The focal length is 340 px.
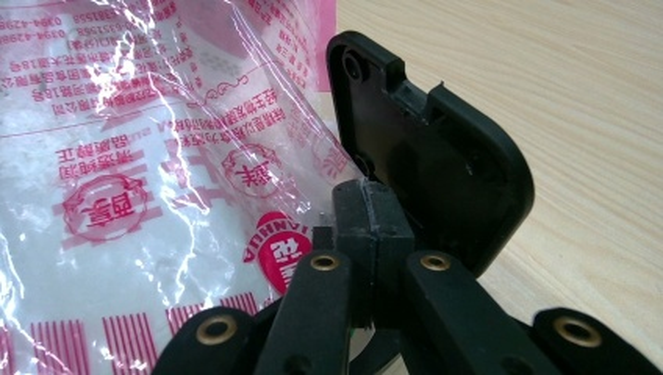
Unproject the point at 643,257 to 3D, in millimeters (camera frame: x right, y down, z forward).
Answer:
(188, 42, 203)

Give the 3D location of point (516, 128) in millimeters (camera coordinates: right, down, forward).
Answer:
(147, -46, 267)

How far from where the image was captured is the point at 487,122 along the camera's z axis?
6.9 centimetres

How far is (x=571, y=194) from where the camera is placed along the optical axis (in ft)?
0.758

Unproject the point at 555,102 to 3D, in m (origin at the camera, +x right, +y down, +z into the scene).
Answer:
(0.184, -0.070, 0.276)

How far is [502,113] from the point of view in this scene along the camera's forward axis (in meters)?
0.277

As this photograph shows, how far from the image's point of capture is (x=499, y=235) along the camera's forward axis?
85mm

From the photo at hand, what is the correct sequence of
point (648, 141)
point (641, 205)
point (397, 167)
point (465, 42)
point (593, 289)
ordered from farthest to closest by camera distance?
point (465, 42), point (648, 141), point (641, 205), point (593, 289), point (397, 167)

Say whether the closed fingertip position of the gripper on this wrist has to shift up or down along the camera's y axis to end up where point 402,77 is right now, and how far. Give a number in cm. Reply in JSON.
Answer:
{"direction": "up", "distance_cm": 3.5}

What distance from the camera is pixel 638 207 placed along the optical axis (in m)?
0.220

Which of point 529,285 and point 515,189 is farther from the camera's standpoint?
point 529,285

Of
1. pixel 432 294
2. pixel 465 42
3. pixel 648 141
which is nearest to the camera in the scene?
pixel 432 294

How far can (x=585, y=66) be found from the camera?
292 mm

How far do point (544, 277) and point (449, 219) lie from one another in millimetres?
143

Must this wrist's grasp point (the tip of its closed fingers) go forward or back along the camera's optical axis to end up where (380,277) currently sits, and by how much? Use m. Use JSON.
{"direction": "back", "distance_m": 0.033}

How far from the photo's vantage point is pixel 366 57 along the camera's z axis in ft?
0.293

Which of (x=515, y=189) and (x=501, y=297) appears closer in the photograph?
(x=515, y=189)

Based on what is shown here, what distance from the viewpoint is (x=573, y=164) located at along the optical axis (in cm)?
24.3

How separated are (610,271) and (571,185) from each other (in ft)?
0.201

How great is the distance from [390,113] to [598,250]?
196 millimetres

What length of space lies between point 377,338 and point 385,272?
0.047 metres

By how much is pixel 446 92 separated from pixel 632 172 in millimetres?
243

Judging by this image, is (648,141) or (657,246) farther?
(648,141)

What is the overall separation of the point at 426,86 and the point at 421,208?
0.233m

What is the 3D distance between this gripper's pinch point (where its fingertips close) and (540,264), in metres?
0.161

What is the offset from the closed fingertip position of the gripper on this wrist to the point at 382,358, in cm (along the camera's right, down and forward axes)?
(0.9, 5.4, 0.8)

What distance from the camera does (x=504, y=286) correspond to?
0.206 meters
